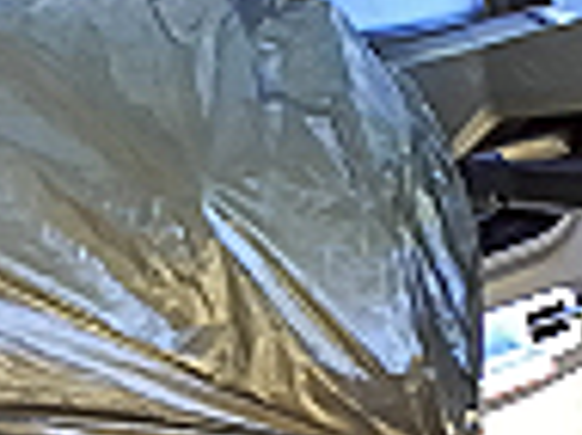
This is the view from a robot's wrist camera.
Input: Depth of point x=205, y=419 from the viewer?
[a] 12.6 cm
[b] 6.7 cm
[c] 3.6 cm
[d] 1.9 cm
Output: a
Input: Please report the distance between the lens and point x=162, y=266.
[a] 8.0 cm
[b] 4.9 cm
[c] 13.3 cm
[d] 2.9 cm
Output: c
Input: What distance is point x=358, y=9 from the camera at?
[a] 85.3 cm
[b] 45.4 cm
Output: b
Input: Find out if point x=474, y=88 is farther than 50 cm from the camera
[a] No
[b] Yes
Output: a
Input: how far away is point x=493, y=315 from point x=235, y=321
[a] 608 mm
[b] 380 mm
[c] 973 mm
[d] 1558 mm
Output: b
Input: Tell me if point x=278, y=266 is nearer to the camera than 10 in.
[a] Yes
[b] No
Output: a
